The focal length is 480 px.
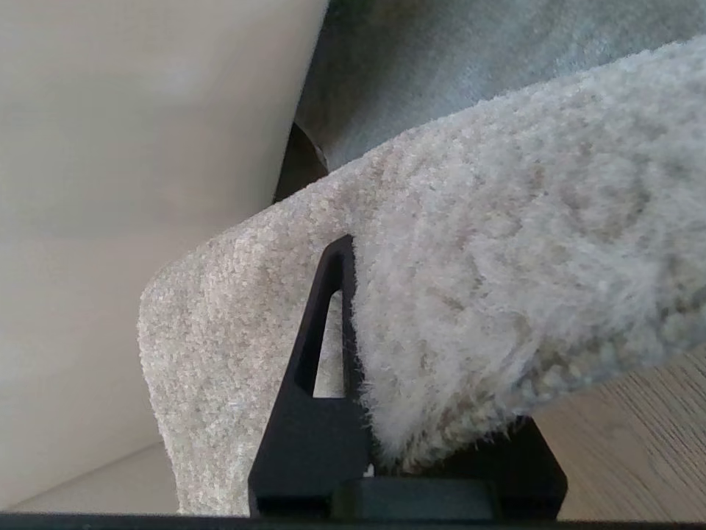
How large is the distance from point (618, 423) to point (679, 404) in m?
0.046

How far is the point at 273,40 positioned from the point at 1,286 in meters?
0.215

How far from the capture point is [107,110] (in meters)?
0.221

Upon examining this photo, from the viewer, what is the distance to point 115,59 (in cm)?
20.5

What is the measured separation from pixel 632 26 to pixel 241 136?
22.3cm

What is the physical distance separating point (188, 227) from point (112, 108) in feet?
0.364

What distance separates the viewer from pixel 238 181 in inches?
12.16

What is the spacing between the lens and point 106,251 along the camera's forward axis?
29.8cm

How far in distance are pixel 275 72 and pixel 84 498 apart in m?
0.649

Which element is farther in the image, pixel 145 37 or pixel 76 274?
pixel 76 274

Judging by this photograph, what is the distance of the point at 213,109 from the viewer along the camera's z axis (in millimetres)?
252

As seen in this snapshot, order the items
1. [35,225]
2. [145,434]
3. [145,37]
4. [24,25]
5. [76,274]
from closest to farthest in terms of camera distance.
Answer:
[24,25], [145,37], [35,225], [76,274], [145,434]

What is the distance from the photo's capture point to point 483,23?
33.3 centimetres

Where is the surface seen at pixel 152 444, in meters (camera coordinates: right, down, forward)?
(-0.297, 0.266, 0.686)

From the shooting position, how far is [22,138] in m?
0.211

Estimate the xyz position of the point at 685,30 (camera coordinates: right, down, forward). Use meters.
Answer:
(0.167, -0.118, 0.241)

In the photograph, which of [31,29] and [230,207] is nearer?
[31,29]

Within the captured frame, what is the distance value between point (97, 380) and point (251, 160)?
10.87 inches

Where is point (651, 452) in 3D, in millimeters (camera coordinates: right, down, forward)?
(189, 119, 301)

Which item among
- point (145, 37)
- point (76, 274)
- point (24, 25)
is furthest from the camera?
point (76, 274)

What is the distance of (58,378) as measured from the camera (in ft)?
1.292

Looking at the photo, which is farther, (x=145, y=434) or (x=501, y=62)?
(x=145, y=434)

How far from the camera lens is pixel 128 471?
66.2 centimetres
